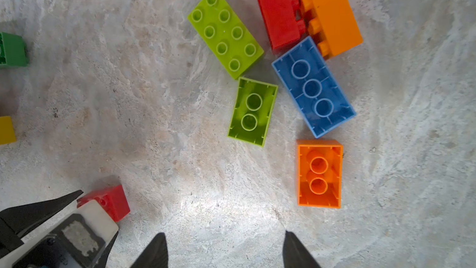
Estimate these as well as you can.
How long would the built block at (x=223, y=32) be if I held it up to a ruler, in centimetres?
6.5 centimeters
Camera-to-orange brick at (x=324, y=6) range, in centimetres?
13.8 centimeters
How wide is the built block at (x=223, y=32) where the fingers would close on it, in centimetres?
3.1 centimeters
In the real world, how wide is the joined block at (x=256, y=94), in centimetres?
3.1 centimeters
